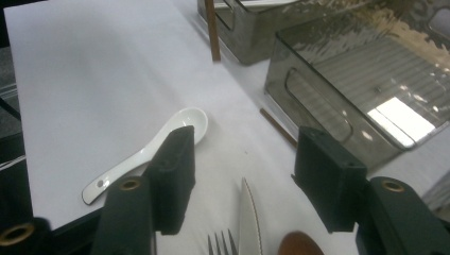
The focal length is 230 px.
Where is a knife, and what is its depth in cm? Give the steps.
Location: (252, 232)
Endpoints: (240, 216), (257, 216)
Size in pixels = 257 − 240 = 17 px
Real size ≈ 1.4 cm
Distance from the camera = focal length × real size ÷ size in pixels = 230 × 1.4 ÷ 17 = 18.9 cm
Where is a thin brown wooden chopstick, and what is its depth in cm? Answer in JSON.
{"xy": [272, 121], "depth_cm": 26.0}
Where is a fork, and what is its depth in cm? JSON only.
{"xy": [231, 241], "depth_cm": 19.2}
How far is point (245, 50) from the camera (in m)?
0.289
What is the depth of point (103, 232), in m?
0.052
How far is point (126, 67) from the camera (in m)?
0.301
